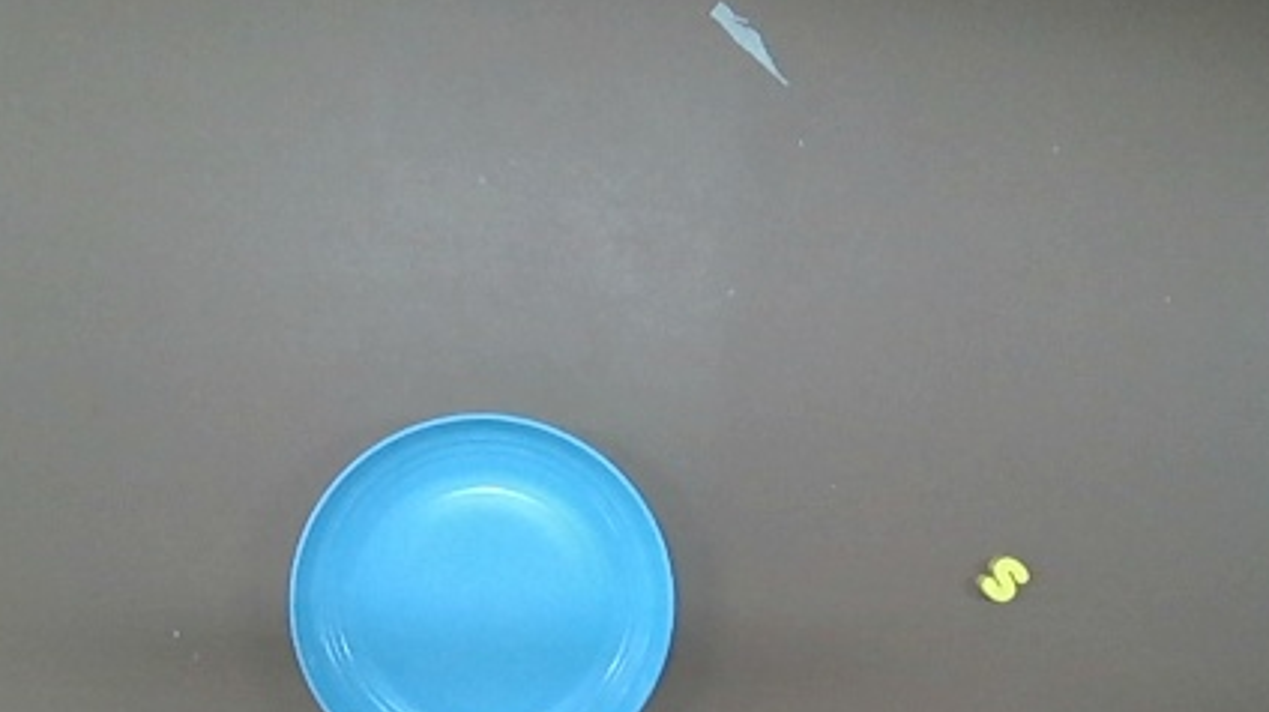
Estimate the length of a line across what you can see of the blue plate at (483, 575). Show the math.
True size ~ 19.6 cm
Opposite edges: (291, 604), (671, 604)
Apparent size = 671 - 291 = 380 px
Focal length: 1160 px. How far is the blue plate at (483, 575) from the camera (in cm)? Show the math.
Distance from the camera = focal length * true size / apparent size = 1160 * 19.6 / 380 = 59.8 cm
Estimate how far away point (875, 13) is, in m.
0.597
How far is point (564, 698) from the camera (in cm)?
62.0
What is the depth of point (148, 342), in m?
0.603
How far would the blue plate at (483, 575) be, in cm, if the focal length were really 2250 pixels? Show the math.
Distance from the camera = focal length * true size / apparent size = 2250 * 19.6 / 380 = 116.1 cm
